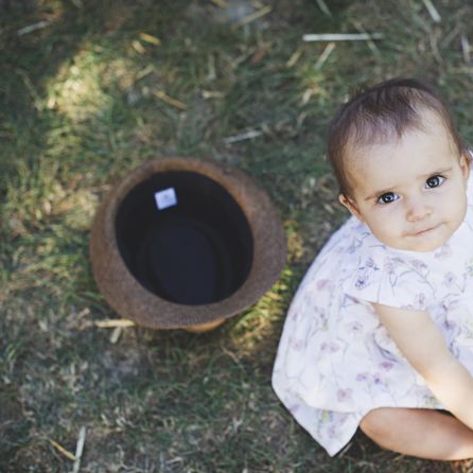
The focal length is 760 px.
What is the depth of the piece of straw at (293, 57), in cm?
257.6
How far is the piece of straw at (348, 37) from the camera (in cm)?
259.6
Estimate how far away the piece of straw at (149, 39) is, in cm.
261.5
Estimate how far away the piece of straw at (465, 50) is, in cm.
257.2
